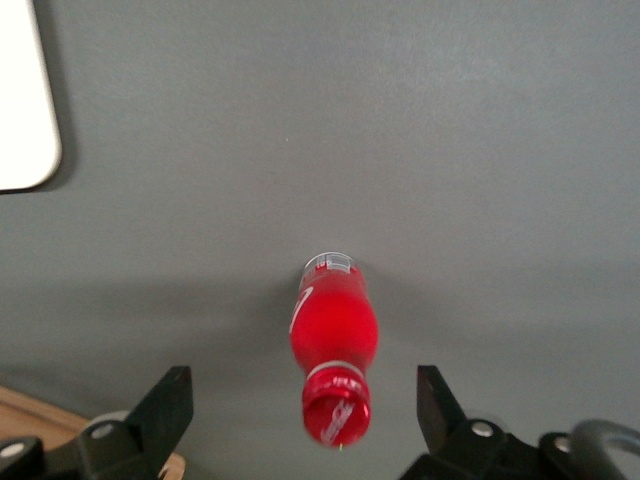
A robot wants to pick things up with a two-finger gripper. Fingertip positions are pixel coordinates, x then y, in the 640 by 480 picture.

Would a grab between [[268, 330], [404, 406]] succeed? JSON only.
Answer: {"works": true}

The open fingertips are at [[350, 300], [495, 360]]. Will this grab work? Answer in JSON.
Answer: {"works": false, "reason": "misses"}

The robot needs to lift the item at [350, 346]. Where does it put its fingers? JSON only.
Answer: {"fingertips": [[278, 362], [386, 353]]}

